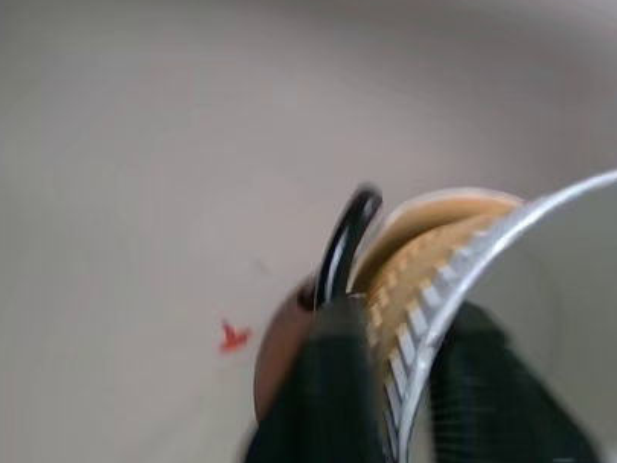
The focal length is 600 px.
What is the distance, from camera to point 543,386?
0.07m

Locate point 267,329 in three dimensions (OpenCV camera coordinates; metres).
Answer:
(-0.016, 0.039, 0.237)

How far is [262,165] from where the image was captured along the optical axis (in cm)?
25.9

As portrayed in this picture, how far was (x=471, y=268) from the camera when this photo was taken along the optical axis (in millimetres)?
80

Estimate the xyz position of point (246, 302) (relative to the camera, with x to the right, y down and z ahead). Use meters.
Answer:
(-0.025, 0.028, 0.240)

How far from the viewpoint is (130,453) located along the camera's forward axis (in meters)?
0.22

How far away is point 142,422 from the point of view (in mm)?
220

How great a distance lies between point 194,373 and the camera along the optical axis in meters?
0.23

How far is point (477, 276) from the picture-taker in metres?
0.08

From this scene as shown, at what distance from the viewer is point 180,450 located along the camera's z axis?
21.8cm

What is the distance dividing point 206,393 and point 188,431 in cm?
1.5

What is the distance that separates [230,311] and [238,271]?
0.02m

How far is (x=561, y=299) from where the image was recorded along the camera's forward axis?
0.426 feet

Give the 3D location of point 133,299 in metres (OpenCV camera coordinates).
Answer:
(-0.067, 0.026, 0.234)

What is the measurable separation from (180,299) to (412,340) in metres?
0.17
